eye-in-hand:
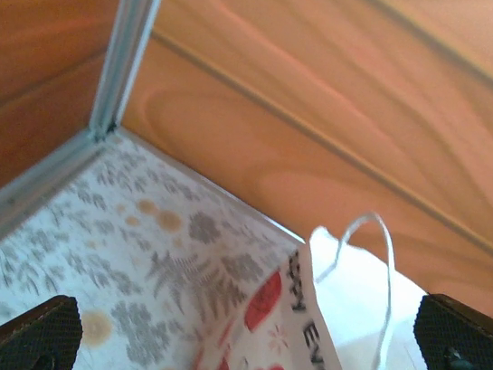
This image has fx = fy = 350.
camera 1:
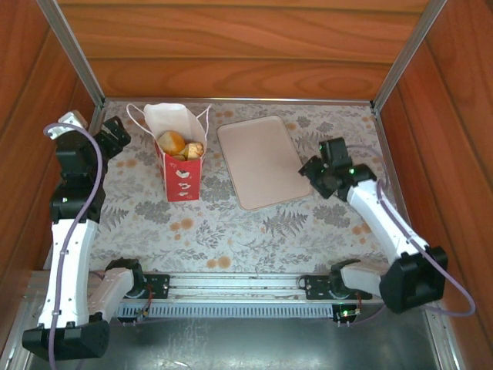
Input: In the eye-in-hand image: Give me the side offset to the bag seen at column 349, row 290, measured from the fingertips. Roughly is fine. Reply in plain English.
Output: 92 mm right, roughly.
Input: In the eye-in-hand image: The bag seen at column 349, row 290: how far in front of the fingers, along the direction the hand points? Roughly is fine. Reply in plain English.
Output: 169 mm from the fingertips.
